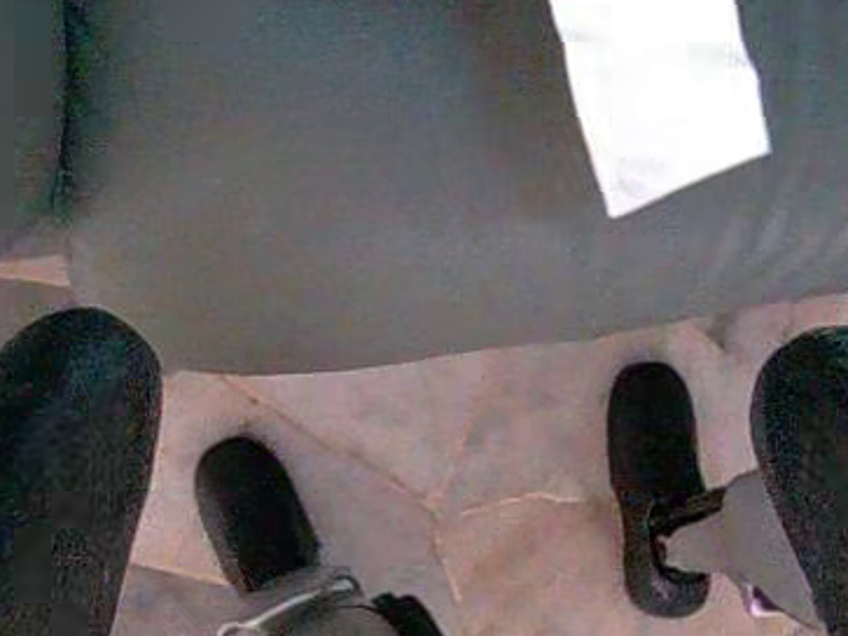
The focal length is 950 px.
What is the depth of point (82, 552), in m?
0.079
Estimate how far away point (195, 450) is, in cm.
68.3
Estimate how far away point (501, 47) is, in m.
0.236
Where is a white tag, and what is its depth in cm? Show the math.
Position in the image: (664, 92)
Edges: (569, 70), (739, 28)
Apparent span = √((739 − 569)² + (70 − 28)²) = 175 px
Real span ≈ 4.1 cm
Distance from the camera = focal length × real span / apparent span = 950 × 4.1 / 175 = 22.3 cm
